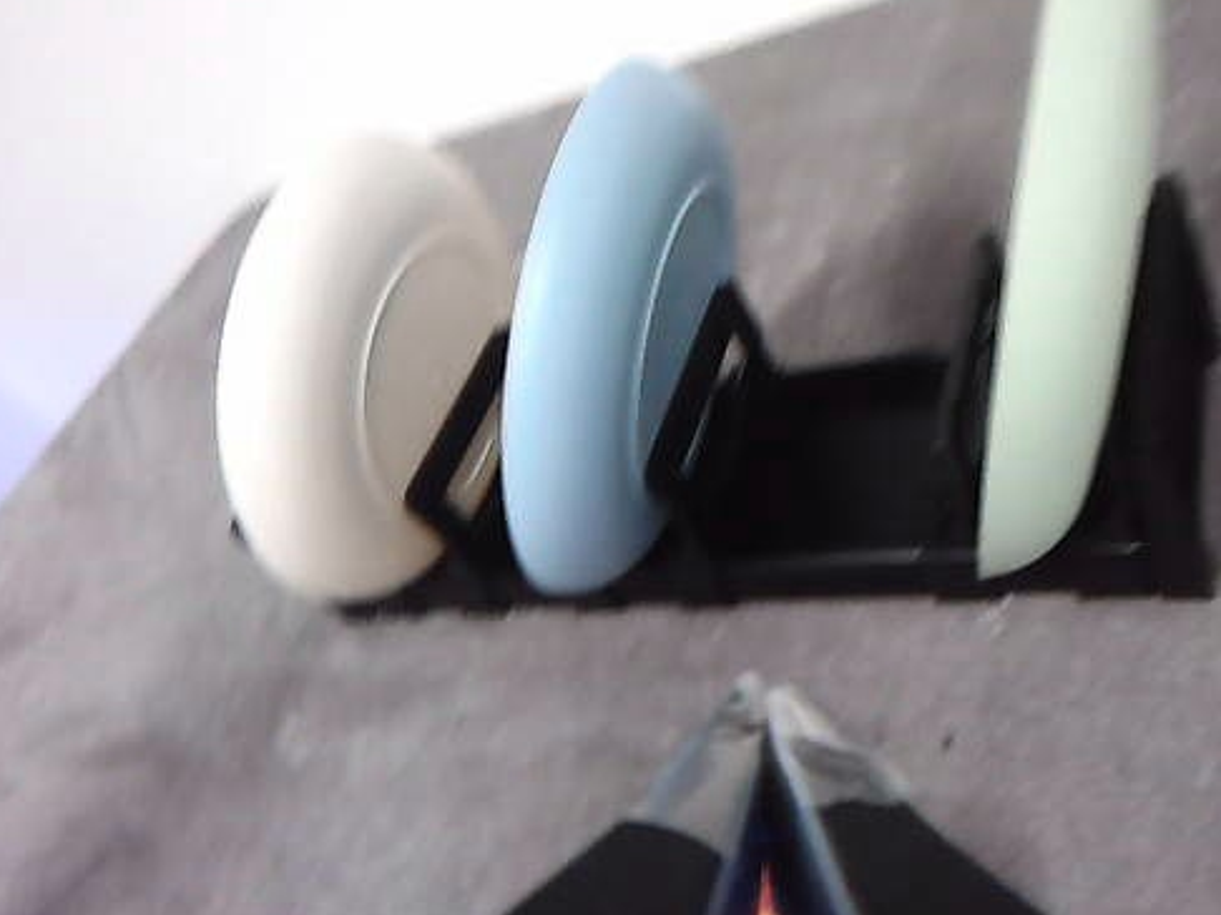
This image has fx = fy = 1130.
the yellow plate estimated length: 18 cm
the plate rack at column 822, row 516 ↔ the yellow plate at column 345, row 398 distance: 19 cm
